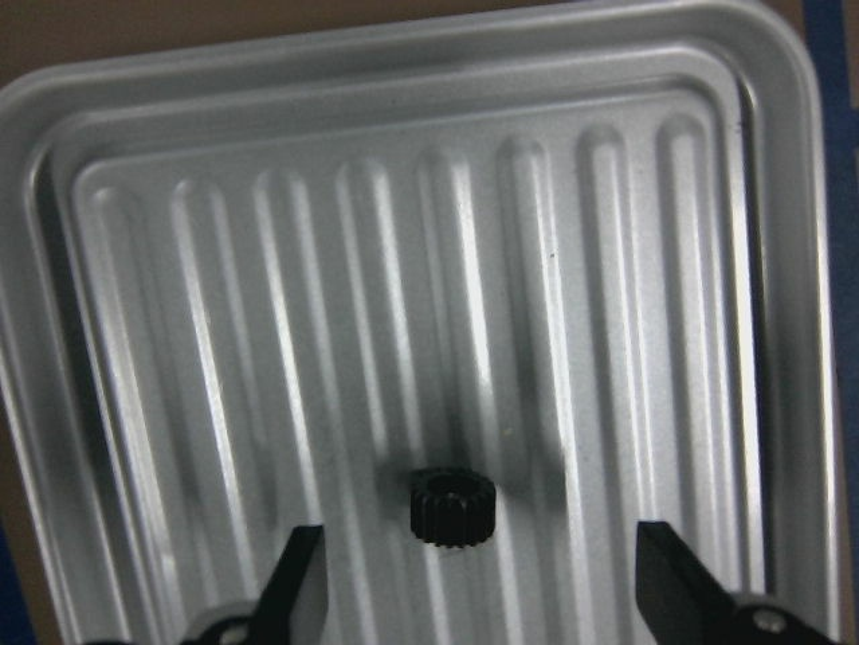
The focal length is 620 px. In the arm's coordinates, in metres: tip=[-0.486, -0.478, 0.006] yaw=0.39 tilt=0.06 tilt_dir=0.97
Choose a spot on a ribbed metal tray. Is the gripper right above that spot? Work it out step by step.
Ribbed metal tray: at (401, 67)
Where the gripper would land: (478, 547)
Gap right in the picture ≈ -0.016 m
Gap up in the picture ≈ 0.119 m
Picture right, in the arm's axes = (cos(yaw), sin(yaw)) = (cos(0.39), sin(0.39)) = (0.925, 0.380)
Picture up, in the arm's axes = (-sin(yaw), cos(yaw)) = (-0.380, 0.925)
Move = gap right × picture right + gap up × picture up = -0.016 × (0.925, 0.380) + 0.119 × (-0.380, 0.925) = (-0.060, 0.104) m
Target = tip + move = (-0.486, -0.478) + (-0.060, 0.104) = (-0.546, -0.374) m
Distance to move = √((-0.060)² + 0.104²) = 0.120 m
Lined up (within 0.02 m)? 0.120 ≥ 0.02, so no
